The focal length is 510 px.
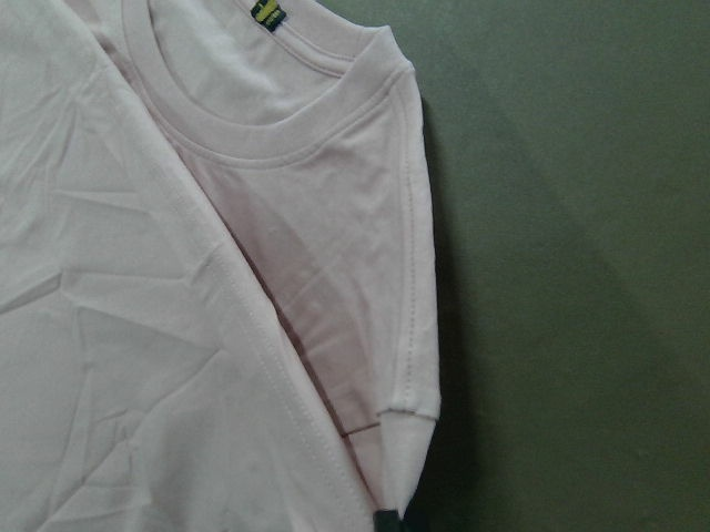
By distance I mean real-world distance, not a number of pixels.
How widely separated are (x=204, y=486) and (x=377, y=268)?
132 millimetres

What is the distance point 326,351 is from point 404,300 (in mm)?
50

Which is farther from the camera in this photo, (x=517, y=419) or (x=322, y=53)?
(x=322, y=53)

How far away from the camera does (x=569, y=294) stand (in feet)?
0.65

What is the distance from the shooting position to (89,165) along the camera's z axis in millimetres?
275

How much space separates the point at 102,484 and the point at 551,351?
0.747ft

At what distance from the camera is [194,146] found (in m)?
0.26

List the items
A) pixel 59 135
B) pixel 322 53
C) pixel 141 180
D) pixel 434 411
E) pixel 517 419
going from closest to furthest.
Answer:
pixel 434 411, pixel 517 419, pixel 322 53, pixel 141 180, pixel 59 135

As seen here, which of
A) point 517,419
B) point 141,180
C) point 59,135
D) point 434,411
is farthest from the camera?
point 59,135

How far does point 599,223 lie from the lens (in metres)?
0.20

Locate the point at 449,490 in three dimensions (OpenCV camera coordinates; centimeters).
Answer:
(3.8, 9.1, 20.7)

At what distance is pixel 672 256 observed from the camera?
0.19m

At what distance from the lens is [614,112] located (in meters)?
0.20

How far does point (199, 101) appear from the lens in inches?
10.07

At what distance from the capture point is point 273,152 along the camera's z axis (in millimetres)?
240

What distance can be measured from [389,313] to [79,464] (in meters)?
0.19

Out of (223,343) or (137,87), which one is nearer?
(223,343)

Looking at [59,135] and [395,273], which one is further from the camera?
[59,135]

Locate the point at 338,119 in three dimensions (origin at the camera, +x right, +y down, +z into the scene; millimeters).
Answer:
(-8, -65, 230)

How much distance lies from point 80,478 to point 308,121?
0.22 m

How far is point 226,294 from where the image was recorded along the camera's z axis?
0.23 metres

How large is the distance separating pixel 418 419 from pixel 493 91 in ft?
0.44

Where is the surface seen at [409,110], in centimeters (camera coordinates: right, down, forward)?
(2.3, -6.6, 22.0)
